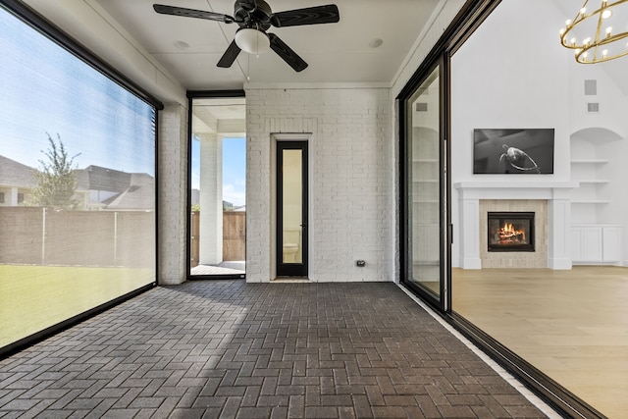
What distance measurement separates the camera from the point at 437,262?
10.8ft

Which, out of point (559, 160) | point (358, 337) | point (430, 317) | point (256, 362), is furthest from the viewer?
point (559, 160)

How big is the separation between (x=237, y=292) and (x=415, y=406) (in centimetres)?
290

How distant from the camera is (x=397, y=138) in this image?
180 inches

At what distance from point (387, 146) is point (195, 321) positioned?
11.8 feet

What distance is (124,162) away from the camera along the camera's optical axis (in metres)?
3.81

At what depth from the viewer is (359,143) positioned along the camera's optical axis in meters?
4.76

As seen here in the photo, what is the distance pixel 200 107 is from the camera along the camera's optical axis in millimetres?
5008

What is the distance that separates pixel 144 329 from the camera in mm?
2795

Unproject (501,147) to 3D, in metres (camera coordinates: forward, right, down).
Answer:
(5.72, 3.57, -1.17)

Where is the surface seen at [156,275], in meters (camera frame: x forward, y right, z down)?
(4.54, -2.37, 0.99)

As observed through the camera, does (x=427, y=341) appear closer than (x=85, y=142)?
Yes

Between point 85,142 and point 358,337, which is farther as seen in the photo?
point 85,142

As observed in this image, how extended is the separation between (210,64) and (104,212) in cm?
235

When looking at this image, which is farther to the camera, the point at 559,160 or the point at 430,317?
the point at 559,160

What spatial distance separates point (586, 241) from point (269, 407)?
22.8ft

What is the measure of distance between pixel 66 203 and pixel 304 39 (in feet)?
10.0

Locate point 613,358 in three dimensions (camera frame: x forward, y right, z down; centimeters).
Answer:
(212, 211, 105)

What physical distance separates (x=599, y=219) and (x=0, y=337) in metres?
8.93

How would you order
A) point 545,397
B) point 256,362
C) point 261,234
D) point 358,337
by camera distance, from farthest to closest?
point 261,234, point 358,337, point 256,362, point 545,397

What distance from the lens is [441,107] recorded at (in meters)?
3.07

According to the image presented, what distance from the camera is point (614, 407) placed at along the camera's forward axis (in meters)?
1.58

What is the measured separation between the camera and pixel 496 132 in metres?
5.71
